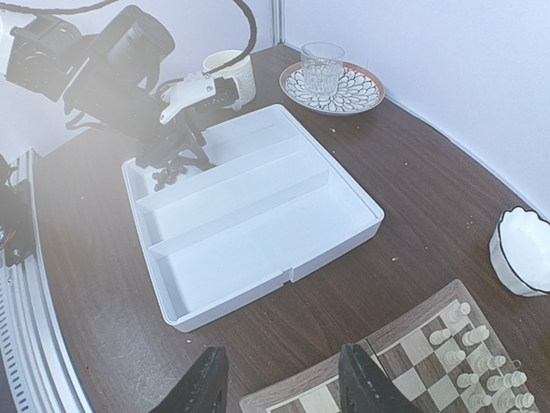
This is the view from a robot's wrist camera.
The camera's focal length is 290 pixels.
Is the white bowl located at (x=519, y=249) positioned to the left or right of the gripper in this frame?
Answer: Right!
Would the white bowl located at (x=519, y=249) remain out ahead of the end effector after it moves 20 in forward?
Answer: no
